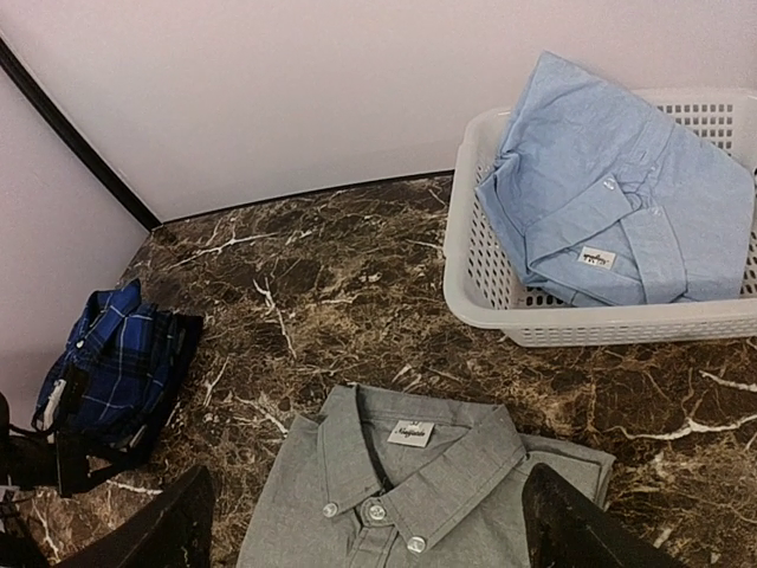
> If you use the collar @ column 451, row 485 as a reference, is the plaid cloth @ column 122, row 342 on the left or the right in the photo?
left
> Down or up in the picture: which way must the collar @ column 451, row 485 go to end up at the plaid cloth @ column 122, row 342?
up
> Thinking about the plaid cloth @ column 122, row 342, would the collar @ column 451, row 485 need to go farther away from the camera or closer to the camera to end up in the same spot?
farther
